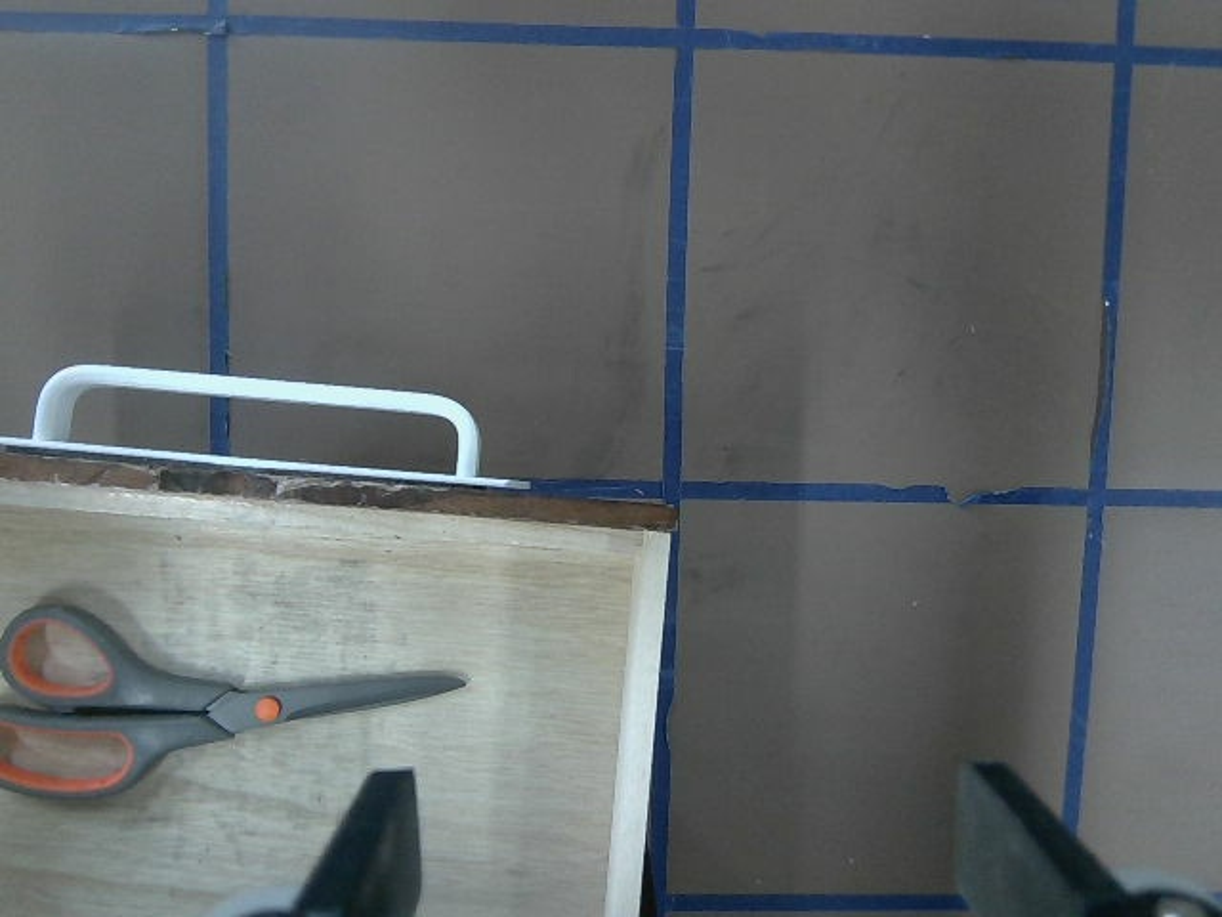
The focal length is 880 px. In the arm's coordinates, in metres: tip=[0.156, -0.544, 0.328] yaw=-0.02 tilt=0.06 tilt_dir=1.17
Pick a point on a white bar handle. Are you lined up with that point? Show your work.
White bar handle: pixel (69, 383)
Spot straight below the gripper: (637, 595)
Error right in the picture ≈ -0.213 m
Error up in the picture ≈ 0.086 m
Picture right, in the arm's axes = (cos(yaw), sin(yaw)) = (cos(-0.02), sin(-0.02)) = (1.000, -0.020)
Picture up, in the arm's axes = (-sin(yaw), cos(yaw)) = (0.020, 1.000)
Move = error right × picture right + error up × picture up = -0.213 × (1.000, -0.020) + 0.086 × (0.020, 1.000) = (-0.211, 0.090) m
New position = tip + move = (0.156, -0.544) + (-0.211, 0.090) = (-0.055, -0.454) m
Distance to move = √((-0.211)² + 0.090²) = 0.229 m
Lined up (within 0.02 m)? 0.229 ≥ 0.02, so no
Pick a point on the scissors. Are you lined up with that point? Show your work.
Scissors: pixel (121, 715)
Spot straight below the gripper: (637, 595)
Error right in the picture ≈ -0.211 m
Error up in the picture ≈ -0.048 m
Picture right, in the arm's axes = (cos(yaw), sin(yaw)) = (cos(-0.02), sin(-0.02)) = (1.000, -0.020)
Picture up, in the arm's axes = (-sin(yaw), cos(yaw)) = (0.020, 1.000)
Move = error right × picture right + error up × picture up = -0.211 × (1.000, -0.020) + (-0.048) × (0.020, 1.000) = (-0.212, -0.044) m
New position = tip + move = (0.156, -0.544) + (-0.212, -0.044) = (-0.056, -0.588) m
Distance to move = √((-0.212)² + (-0.044)²) = 0.217 m
Lined up (within 0.02 m)? 0.217 ≥ 0.02, so no
